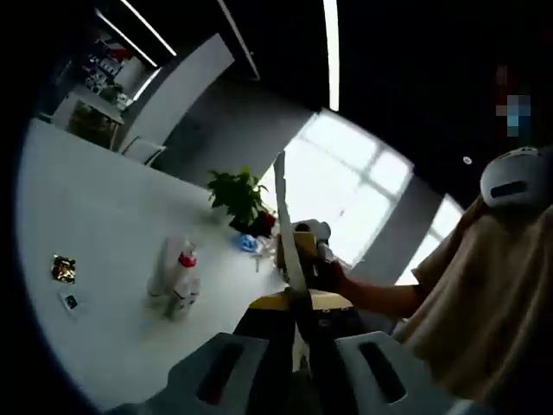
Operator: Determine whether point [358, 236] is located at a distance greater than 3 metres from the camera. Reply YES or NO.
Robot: NO
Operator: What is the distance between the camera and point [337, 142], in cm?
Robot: I'd say 243.7 centimetres.
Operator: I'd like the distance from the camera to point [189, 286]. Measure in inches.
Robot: I'd estimate 10.7 inches.
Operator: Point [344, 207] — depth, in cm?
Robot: Roughly 232.7 centimetres.
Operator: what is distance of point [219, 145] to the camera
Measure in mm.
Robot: That's 2585 millimetres.
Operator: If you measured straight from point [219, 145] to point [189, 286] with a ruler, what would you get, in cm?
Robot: Roughly 277.9 centimetres in a straight line.
